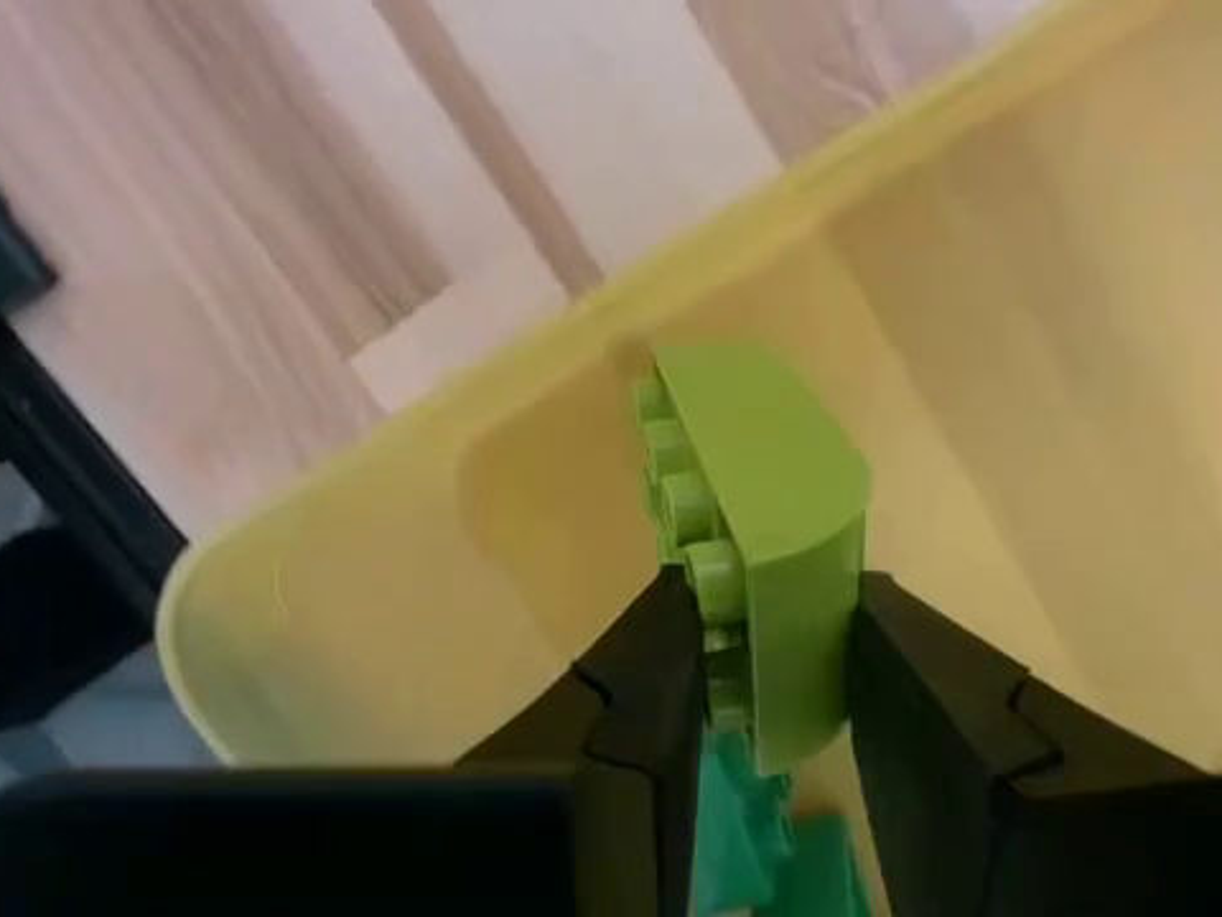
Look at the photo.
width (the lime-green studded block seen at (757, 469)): 19 mm.
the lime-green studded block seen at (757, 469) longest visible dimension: 61 mm.
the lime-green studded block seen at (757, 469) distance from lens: 98 mm.
